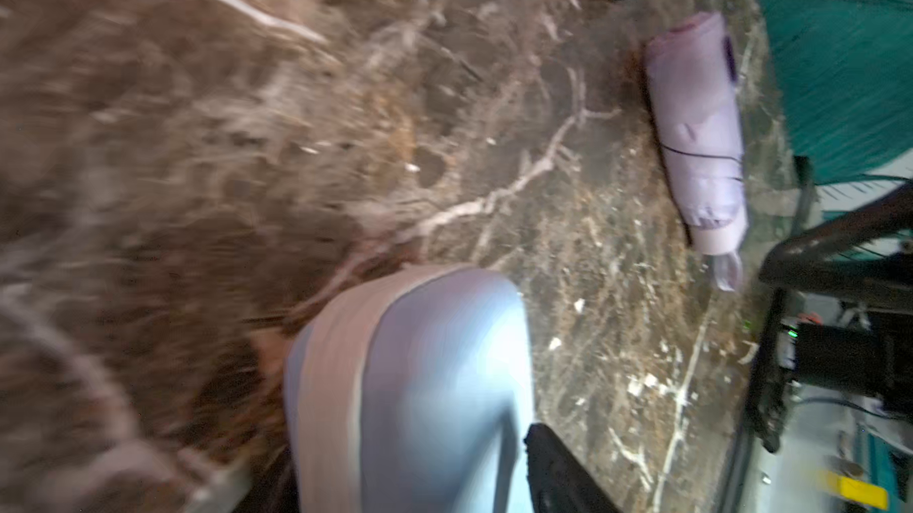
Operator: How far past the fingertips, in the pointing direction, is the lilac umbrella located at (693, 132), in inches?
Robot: around 6.9 inches
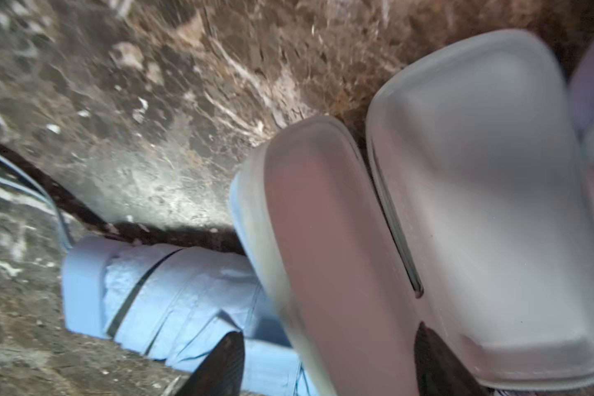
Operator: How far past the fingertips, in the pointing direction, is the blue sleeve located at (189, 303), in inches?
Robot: around 1.5 inches
